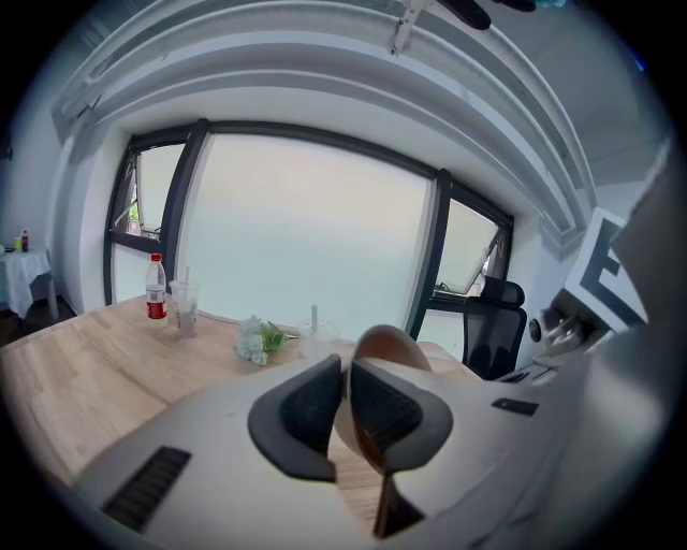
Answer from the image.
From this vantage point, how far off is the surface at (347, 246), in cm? Roughly 91.1 centimetres.
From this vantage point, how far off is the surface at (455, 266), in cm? Roughly 121.8 centimetres.
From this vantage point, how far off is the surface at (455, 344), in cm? Roughly 109.2 centimetres.
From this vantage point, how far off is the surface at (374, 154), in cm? Roughly 83.5 centimetres.
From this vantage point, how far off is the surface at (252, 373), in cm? Roughly 31.3 centimetres.
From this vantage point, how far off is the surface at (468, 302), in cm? Roughly 76.1 centimetres.
